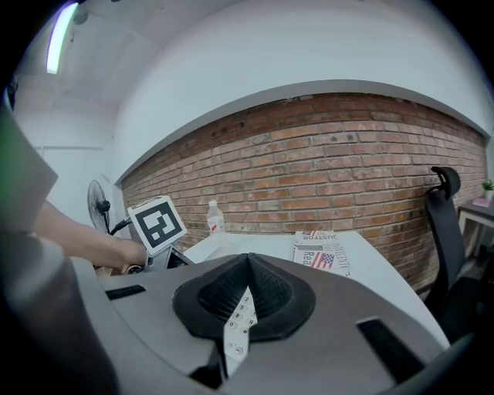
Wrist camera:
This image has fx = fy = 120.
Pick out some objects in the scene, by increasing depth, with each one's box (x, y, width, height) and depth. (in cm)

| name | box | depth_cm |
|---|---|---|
| magazine | [293, 231, 58, 46] | 33.4 |
| clear plastic bottle | [207, 201, 28, 57] | 46.6 |

